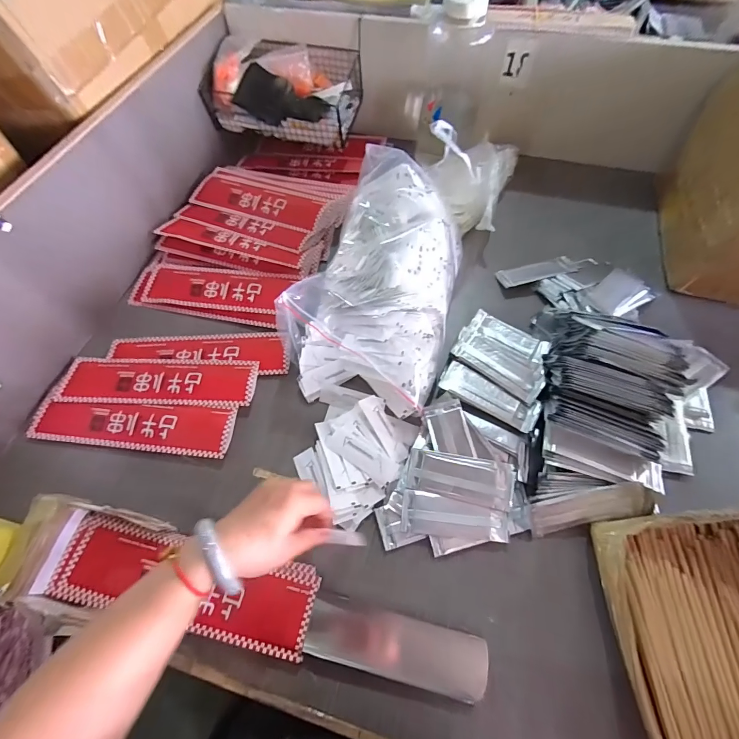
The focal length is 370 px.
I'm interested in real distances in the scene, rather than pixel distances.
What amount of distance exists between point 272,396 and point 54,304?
324 millimetres

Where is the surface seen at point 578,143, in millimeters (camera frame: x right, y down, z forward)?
(423, -458, 757)

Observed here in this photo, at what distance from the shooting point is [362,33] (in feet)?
2.19

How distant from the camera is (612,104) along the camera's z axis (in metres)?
0.69

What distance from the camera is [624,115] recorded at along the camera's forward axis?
2.299ft

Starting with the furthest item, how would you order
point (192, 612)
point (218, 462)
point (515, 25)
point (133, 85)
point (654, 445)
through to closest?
point (515, 25), point (133, 85), point (218, 462), point (654, 445), point (192, 612)

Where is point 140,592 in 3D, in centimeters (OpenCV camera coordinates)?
(-18.1, 17.7, 29.5)

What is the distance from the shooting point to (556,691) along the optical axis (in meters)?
0.38

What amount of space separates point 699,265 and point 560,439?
1.246ft

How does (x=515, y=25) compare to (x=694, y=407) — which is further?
(x=515, y=25)

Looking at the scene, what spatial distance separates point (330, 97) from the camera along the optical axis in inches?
26.81

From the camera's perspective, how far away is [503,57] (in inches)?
25.51

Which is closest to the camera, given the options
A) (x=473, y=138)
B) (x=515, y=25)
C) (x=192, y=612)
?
(x=192, y=612)

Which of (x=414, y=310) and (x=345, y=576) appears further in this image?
(x=414, y=310)

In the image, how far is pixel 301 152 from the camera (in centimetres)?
77.6

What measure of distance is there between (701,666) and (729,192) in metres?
0.58

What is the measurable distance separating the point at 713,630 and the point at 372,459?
1.214 feet

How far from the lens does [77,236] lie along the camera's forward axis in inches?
20.77

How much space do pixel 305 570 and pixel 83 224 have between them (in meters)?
0.56

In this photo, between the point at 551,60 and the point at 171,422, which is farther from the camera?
the point at 551,60

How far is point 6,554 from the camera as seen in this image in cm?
38.4

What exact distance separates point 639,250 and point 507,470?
49.7 centimetres

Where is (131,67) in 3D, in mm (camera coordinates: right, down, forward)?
(-364, -463, 571)
